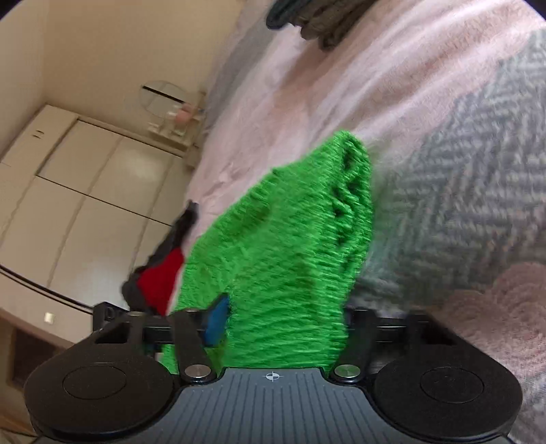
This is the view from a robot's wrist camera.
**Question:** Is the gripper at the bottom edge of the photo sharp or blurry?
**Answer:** Blurry

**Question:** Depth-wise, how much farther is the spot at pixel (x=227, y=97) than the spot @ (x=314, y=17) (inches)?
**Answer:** 37.7 inches.

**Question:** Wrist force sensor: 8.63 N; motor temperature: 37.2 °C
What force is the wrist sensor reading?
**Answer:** 8.63 N

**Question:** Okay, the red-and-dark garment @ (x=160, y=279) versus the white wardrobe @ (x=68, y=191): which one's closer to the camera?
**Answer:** The red-and-dark garment.

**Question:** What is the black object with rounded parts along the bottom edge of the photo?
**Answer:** It appears to be the gripper.

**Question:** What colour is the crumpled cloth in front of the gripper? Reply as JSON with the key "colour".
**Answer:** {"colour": "green"}

